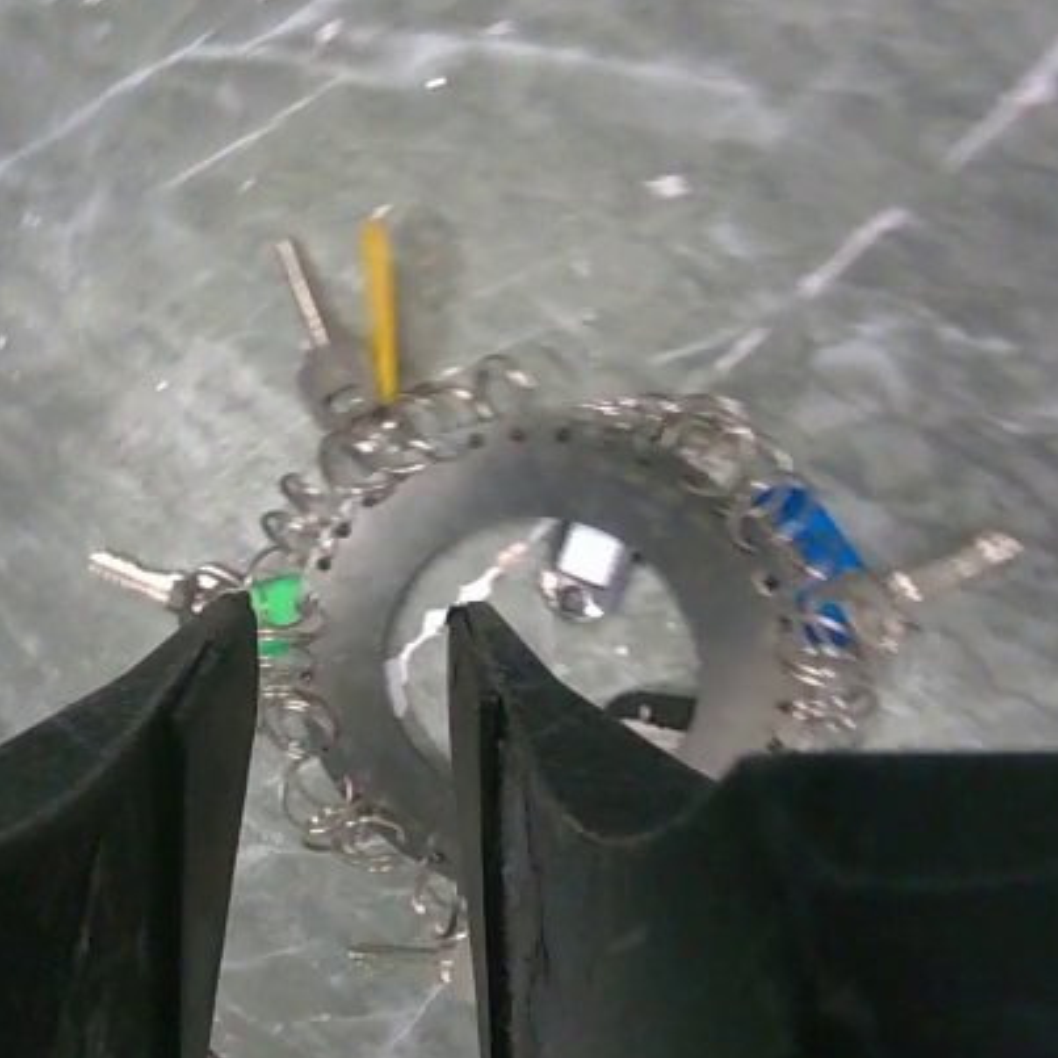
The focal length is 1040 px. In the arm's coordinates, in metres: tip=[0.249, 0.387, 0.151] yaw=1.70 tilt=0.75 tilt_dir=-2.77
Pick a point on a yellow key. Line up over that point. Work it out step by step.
Yellow key: at (379, 308)
Spot straight below the gripper: (493, 473)
Error right in the image: about -0.032 m
Error up in the image: about 0.044 m
Image right, in the arm's axes = (cos(yaw), sin(yaw)) = (cos(1.70), sin(1.70)) = (-0.129, 0.992)
Image up, in the arm's axes = (-sin(yaw), cos(yaw)) = (-0.992, -0.129)
Move = error right * image right + error up * image up = -0.032 * (-0.129, 0.992) + 0.044 * (-0.992, -0.129) = (-0.040, -0.037) m
Target = tip + move = (0.249, 0.387) + (-0.040, -0.037) = (0.209, 0.350) m
Distance to move = sqrt((-0.040)^2 + (-0.037)^2) = 0.054 m
Lined up before moving (within 0.02 m)? 0.054 >= 0.02, so no
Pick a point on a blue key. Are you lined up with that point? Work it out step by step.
Blue key: at (799, 536)
Spot straight below the gripper: (493, 473)
Error right in the image: about 0.081 m
Error up in the image: about -0.014 m
Image right, in the arm's axes = (cos(yaw), sin(yaw)) = (cos(1.70), sin(1.70)) = (-0.129, 0.992)
Image up, in the arm's axes = (-sin(yaw), cos(yaw)) = (-0.992, -0.129)
Move = error right * image right + error up * image up = 0.081 * (-0.129, 0.992) + (-0.014) * (-0.992, -0.129) = (0.003, 0.082) m
Target = tip + move = (0.249, 0.387) + (0.003, 0.082) = (0.252, 0.469) m
Distance to move = sqrt(0.003^2 + 0.082^2) = 0.082 m
Lined up (within 0.02 m)? 0.082 >= 0.02, so no
